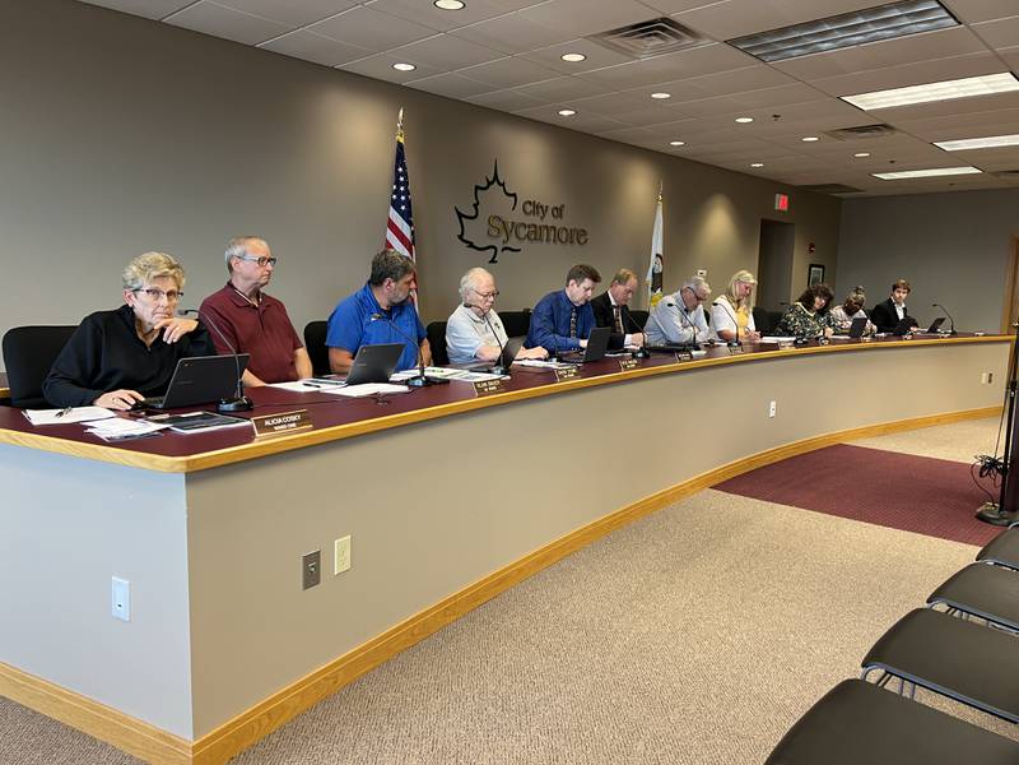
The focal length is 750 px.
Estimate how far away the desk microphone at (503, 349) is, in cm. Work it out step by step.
Opposite edges: (491, 306), (503, 374)
Actual size parallel to the image plane ≈ 32.1 cm
Apparent size = √((503 - 491)² + (374 - 306)²) = 69 px
Depth = focal length · actual size / apparent size = 750 · 32.1 / 69 = 348.9 cm
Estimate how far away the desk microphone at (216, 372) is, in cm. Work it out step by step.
Opposite edges: (200, 314), (200, 407)
Actual size parallel to the image plane ≈ 29.4 cm
Apparent size = 407 - 314 = 93 px
Depth = focal length · actual size / apparent size = 750 · 29.4 / 93 = 237.1 cm
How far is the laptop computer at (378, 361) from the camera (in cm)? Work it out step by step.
Opposite edges: (346, 383), (404, 345)
Actual size parallel to the image plane ≈ 27.4 cm
Apparent size = √((404 - 346)² + (383 - 345)²) = 69 px
Depth = focal length · actual size / apparent size = 750 · 27.4 / 69 = 297.8 cm
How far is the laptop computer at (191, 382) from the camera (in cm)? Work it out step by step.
Opposite edges: (146, 401), (241, 392)
Actual size parallel to the image plane ≈ 29.5 cm
Apparent size = √((241 - 146)² + (401 - 392)²) = 95 px
Depth = focal length · actual size / apparent size = 750 · 29.5 / 95 = 232.9 cm
